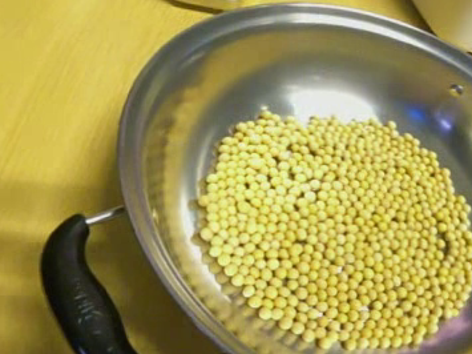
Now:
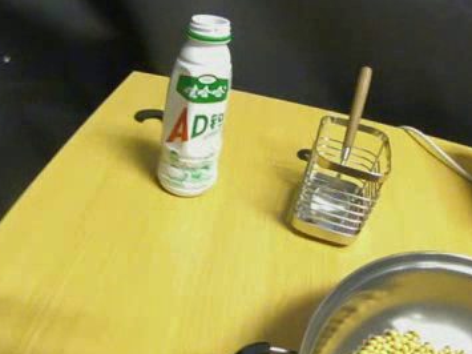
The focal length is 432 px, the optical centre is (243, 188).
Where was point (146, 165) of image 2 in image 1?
out of view
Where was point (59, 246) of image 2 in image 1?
out of view
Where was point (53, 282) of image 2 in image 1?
out of view
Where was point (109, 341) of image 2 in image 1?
out of view
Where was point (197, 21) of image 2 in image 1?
out of view
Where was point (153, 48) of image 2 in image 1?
out of view
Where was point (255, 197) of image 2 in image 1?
out of view
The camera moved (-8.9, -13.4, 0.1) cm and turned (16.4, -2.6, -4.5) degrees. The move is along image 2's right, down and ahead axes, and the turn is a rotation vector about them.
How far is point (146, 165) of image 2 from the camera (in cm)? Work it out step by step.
Same point in image 1: out of view, so can't triangulate
Depth by eye ≈ 47.1 cm
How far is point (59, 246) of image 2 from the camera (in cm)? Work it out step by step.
Same point in image 1: out of view, so can't triangulate
Depth by eye ≈ 34.9 cm
